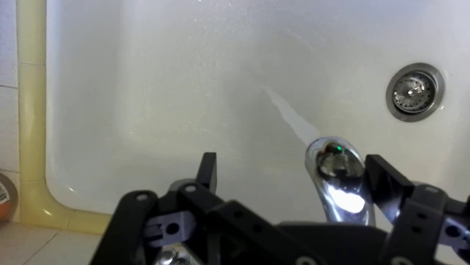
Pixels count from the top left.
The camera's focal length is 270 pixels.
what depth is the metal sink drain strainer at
In camera coordinates, the metal sink drain strainer has a depth of 50.7 centimeters.

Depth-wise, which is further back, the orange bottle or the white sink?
From the camera's viewpoint, the farther of the orange bottle and the white sink is the white sink.

